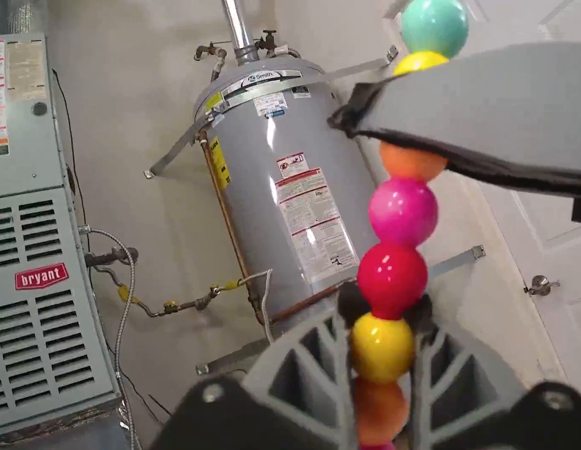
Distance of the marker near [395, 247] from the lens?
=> 98 millimetres
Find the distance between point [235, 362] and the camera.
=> 1632 millimetres
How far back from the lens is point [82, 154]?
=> 1874 millimetres
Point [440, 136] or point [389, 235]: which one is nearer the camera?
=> point [440, 136]
